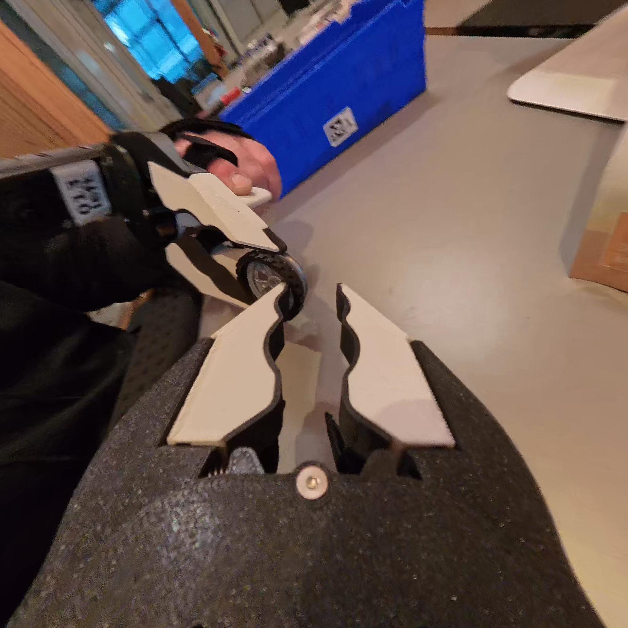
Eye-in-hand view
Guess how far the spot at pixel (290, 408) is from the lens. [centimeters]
20.0 cm
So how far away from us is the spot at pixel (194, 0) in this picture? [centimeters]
423.6 cm
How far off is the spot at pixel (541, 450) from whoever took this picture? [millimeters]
122 mm
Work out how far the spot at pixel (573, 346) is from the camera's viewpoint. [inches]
5.4 in
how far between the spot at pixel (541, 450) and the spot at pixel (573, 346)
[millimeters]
57 mm
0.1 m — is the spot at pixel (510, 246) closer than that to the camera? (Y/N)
N
